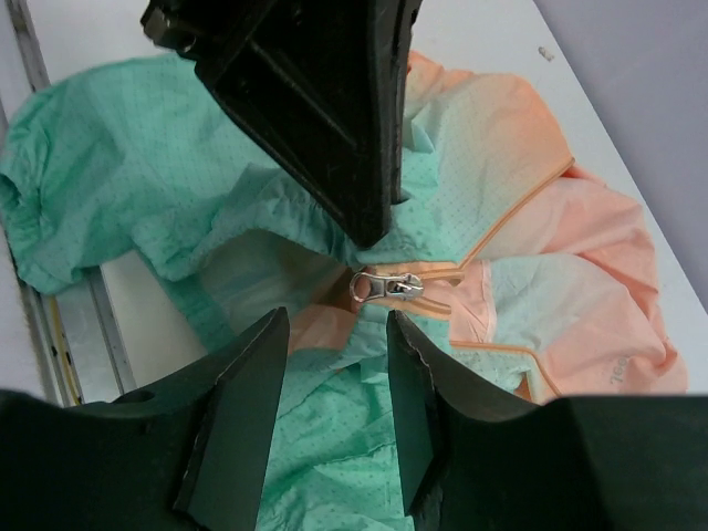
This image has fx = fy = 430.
For the log: distance between pixel (323, 481) and pixel (195, 325)?
A. 0.130m B. 0.060m
Answer: A.
For the log: distance between pixel (606, 391) and pixel (185, 375)?
A. 1.653m B. 0.853m C. 0.440m
Answer: C.
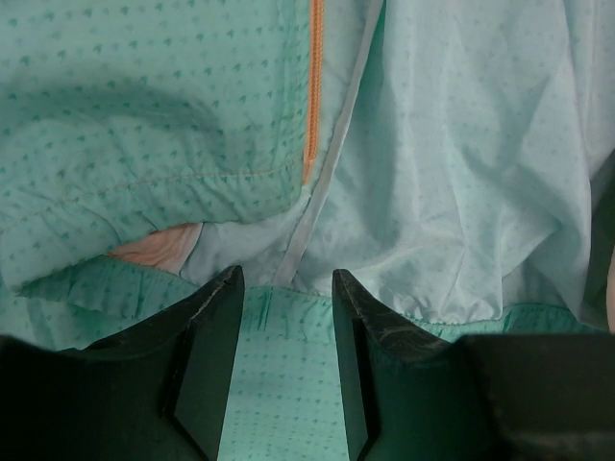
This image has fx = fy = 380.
For the log: distance between pixel (478, 21) and pixel (188, 59)?
A. 0.028m B. 0.119m C. 0.058m
Answer: B.
For the log: distance between pixel (378, 68) and pixel (551, 46)?
A. 0.075m B. 0.109m
Answer: A.
